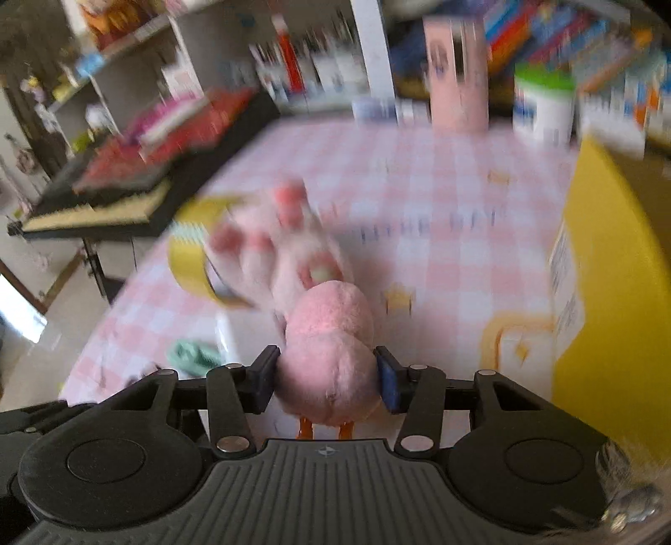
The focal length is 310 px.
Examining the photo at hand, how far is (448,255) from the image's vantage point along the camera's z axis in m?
0.249

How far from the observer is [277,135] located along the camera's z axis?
0.504 metres

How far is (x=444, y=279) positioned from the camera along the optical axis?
0.234m

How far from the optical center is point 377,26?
35.5 cm

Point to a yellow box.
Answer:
[607,293]

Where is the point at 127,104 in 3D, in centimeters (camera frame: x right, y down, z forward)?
(-63.8, -56.6, 75.5)

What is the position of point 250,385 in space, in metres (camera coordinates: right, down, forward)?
(-0.023, 0.034, 0.094)

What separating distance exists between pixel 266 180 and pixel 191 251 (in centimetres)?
22.2

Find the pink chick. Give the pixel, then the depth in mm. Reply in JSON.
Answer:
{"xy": [331, 360], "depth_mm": 109}

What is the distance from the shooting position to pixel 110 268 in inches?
67.72

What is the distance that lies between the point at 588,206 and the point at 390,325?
0.521 ft

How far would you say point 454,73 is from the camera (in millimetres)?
310

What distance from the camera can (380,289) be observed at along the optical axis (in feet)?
0.793

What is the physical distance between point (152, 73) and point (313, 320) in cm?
115.5

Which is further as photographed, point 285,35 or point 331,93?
point 331,93

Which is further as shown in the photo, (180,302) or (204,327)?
(180,302)

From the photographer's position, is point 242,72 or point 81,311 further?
point 81,311

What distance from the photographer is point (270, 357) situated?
0.117 m
